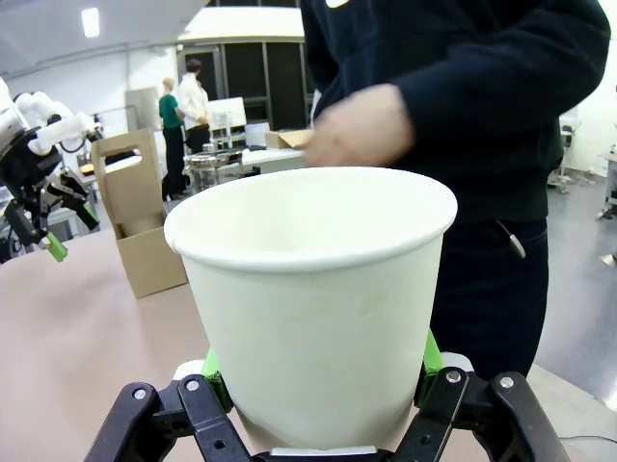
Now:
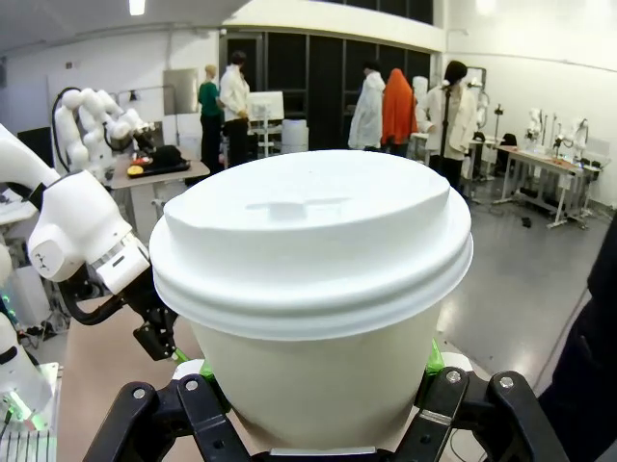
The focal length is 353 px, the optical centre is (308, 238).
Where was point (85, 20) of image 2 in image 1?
[43, 47]
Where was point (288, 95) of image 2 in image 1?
[250, 104]
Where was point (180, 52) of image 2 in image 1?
[140, 72]
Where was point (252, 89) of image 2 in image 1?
[211, 98]
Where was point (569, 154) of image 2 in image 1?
hidden
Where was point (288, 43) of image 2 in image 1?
[245, 53]
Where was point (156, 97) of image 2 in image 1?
[119, 119]
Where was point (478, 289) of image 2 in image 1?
hidden
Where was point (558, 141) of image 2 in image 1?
hidden
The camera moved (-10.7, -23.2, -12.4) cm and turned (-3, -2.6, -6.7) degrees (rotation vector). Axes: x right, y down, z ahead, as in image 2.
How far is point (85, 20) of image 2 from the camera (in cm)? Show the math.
In image 1: (43, 47)
Lens distortion: too large to triangulate
Estimated depth ≈ 356.1 cm
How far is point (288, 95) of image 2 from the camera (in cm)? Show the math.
In image 1: (250, 104)
Lens distortion: too large to triangulate
Estimated depth ≈ 612.2 cm
